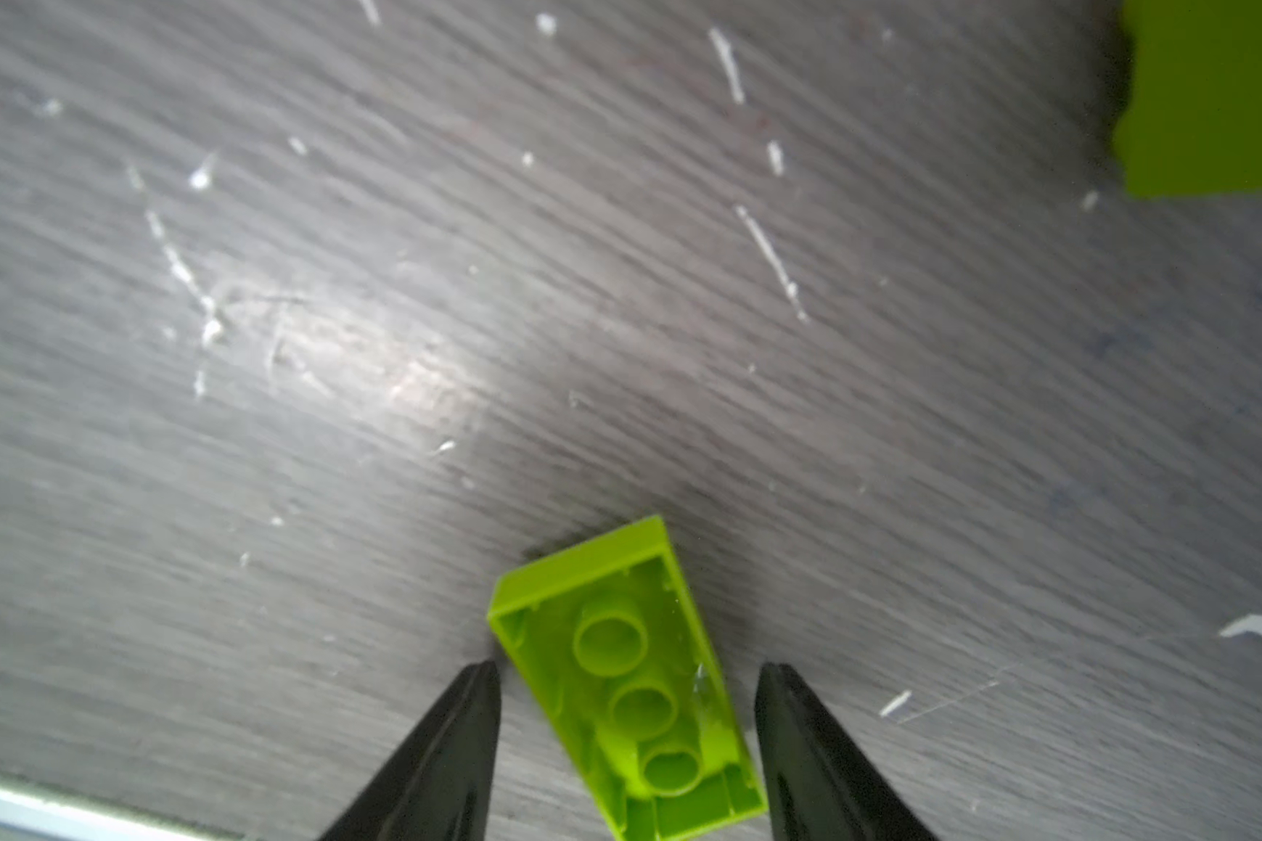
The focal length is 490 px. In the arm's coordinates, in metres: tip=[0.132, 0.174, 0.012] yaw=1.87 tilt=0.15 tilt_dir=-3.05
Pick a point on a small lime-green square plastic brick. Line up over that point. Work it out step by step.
Small lime-green square plastic brick: at (593, 615)
Going straight down, the gripper lands at: (641, 687)
Offset right in the image: about -0.008 m
Offset up in the image: about 0.022 m
Image right, in the arm's axes = (cos(yaw), sin(yaw)) = (cos(1.87), sin(1.87)) = (-0.295, 0.956)
Image up, in the arm's axes = (-sin(yaw), cos(yaw)) = (-0.956, -0.295)
Move = offset right * image right + offset up * image up = -0.008 * (-0.295, 0.956) + 0.022 * (-0.956, -0.295) = (-0.019, -0.014) m
New position = tip + move = (0.132, 0.174) + (-0.019, -0.014) = (0.113, 0.160) m
Distance to move = sqrt((-0.019)^2 + (-0.014)^2) = 0.024 m
Already lined up (within 0.02 m)? 0.024 >= 0.02, so no
